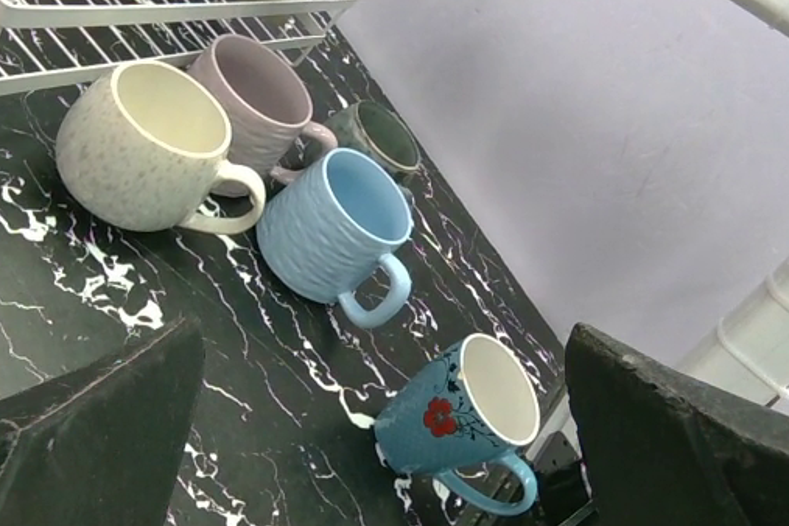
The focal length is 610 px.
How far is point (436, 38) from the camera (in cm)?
79.1
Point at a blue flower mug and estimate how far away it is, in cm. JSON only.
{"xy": [467, 410], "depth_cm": 38.8}
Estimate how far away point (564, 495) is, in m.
0.517
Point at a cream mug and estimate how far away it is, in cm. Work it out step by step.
Position in the image: (145, 136)
Opposite edges: (81, 203), (228, 122)
Apparent span = sqrt((228 - 81)^2 + (203 - 122)^2) = 168 px
Real span: about 10.3 cm
Distance from the camera = focal length * real span / apparent span = 610 * 10.3 / 168 = 37.4 cm
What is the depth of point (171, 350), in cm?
12.8
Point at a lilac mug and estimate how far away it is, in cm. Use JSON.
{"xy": [232, 59], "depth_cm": 47.8}
